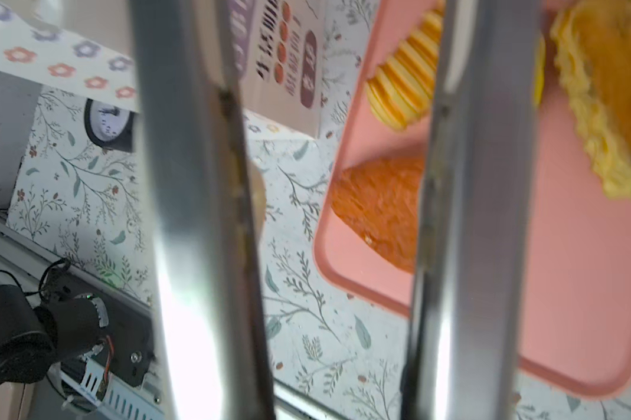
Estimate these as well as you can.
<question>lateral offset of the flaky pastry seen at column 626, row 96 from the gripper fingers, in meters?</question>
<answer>0.200 right</answer>
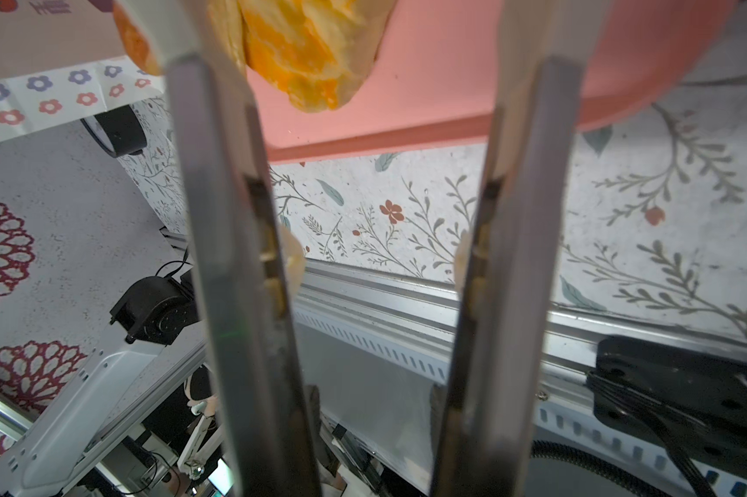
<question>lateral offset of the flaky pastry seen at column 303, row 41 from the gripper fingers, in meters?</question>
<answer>0.027 left</answer>
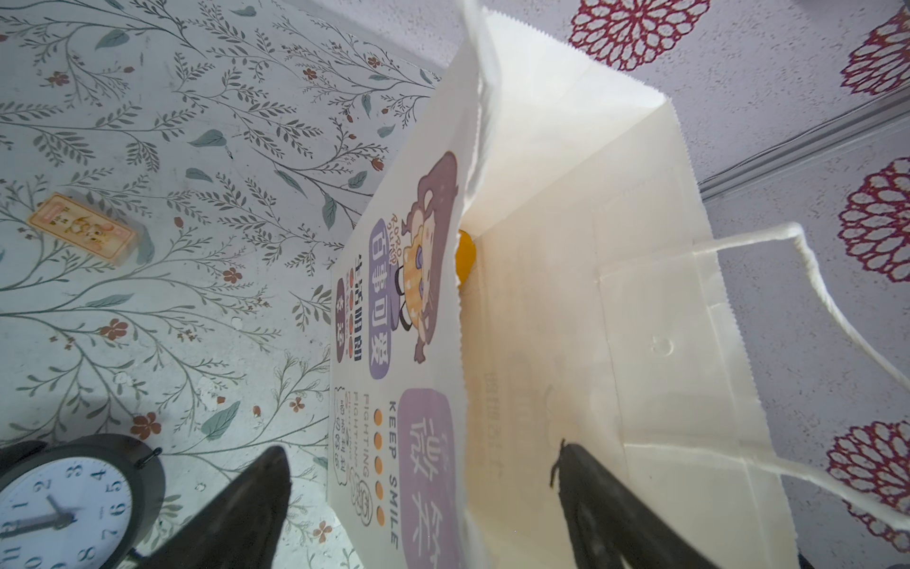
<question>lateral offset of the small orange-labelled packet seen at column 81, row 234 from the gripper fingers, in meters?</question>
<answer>0.269 left</answer>
